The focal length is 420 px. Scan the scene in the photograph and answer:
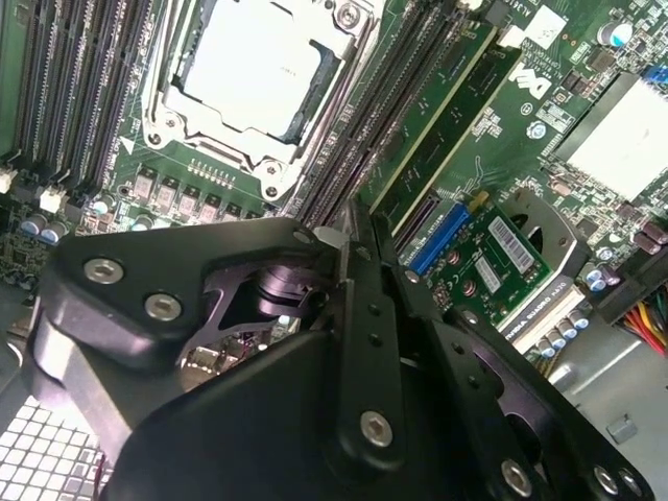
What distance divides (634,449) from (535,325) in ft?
0.244

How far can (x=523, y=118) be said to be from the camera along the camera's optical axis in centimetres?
18.3

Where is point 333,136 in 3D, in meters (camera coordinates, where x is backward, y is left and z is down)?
(-0.183, 0.000, -0.049)

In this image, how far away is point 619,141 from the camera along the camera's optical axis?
0.179 meters

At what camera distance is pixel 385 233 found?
154 mm

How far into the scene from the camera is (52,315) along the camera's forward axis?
69mm

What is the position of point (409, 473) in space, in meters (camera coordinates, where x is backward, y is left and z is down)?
(-0.067, -0.013, 0.037)

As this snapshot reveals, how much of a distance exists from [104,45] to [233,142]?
6.0cm

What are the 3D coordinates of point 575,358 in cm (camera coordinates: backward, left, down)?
(-25.4, -15.1, 6.9)

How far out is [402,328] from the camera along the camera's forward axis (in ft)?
0.365

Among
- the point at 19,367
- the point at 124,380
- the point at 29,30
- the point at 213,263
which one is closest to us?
the point at 124,380

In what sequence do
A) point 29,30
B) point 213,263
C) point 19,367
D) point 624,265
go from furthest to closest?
point 624,265, point 19,367, point 29,30, point 213,263

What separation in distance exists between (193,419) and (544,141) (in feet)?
0.622

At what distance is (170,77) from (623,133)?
0.629 feet

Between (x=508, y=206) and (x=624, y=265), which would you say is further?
(x=624, y=265)

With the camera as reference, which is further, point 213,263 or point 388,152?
point 388,152

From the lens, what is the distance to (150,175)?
0.618 feet

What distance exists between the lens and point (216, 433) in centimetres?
6.0

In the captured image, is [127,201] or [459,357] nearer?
[459,357]

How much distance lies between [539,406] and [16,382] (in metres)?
0.215

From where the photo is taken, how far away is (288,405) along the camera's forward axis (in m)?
0.070

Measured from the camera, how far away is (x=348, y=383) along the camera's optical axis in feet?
0.234
